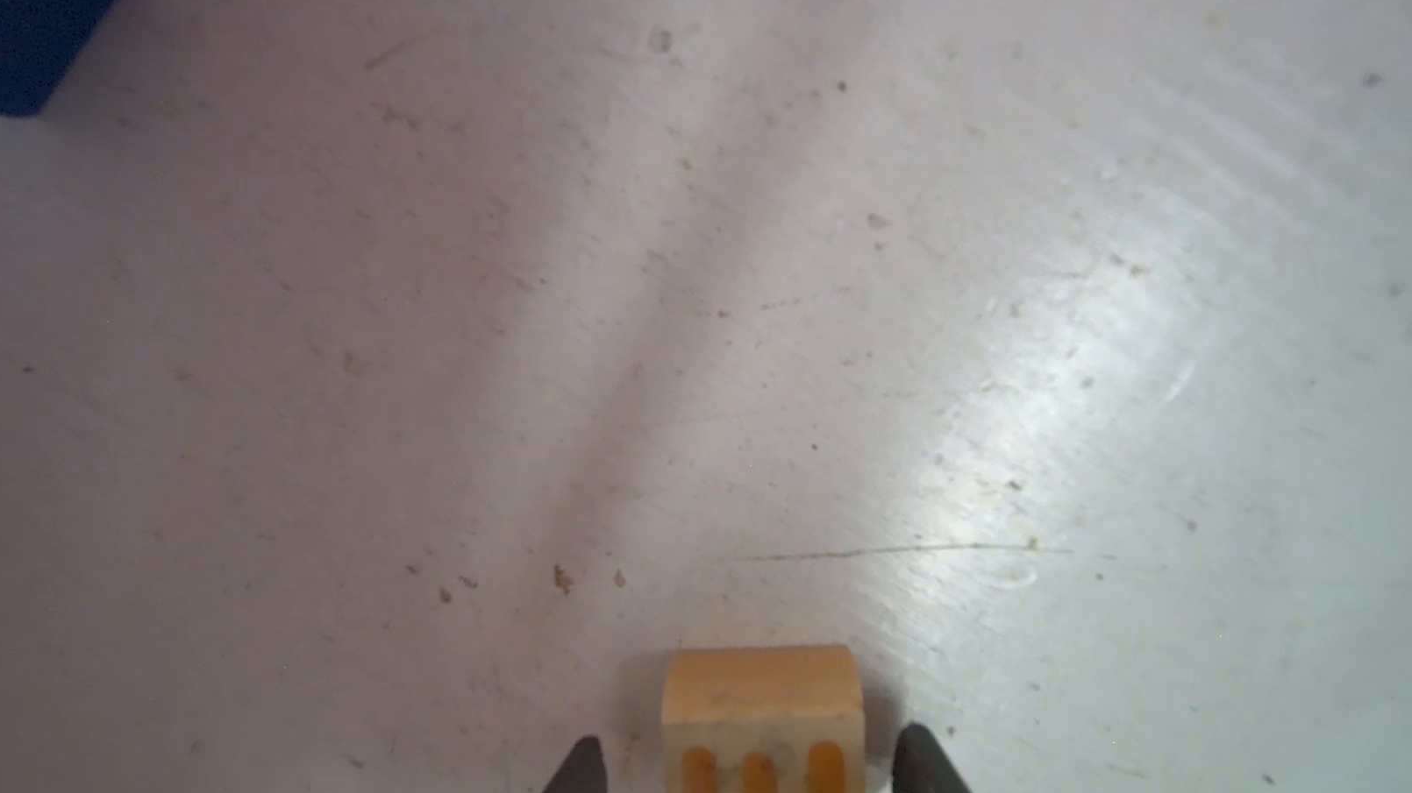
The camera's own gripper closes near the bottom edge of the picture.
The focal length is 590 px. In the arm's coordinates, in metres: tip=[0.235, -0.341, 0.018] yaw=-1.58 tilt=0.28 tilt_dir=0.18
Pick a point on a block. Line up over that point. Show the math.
Block: at (762, 711)
Going straight down, the gripper lands at: (728, 775)
Gap right in the picture: about 0.005 m
Gap up in the picture: about 0.016 m
Picture right, in the arm's axes = (cos(yaw), sin(yaw)) = (cos(-1.58), sin(-1.58)) = (-0.009, -1.000)
Picture up, in the arm's axes = (-sin(yaw), cos(yaw)) = (1.000, -0.009)
Move = gap right * picture right + gap up * picture up = 0.005 * (-0.009, -1.000) + 0.016 * (1.000, -0.009) = (0.016, -0.005) m
Goal = tip + move = (0.235, -0.341) + (0.016, -0.005) = (0.251, -0.346) m
Distance to move = sqrt(0.016^2 + (-0.005)^2) = 0.017 m
Lined up before the move (within 0.02 m)? 0.017 < 0.02, so yes
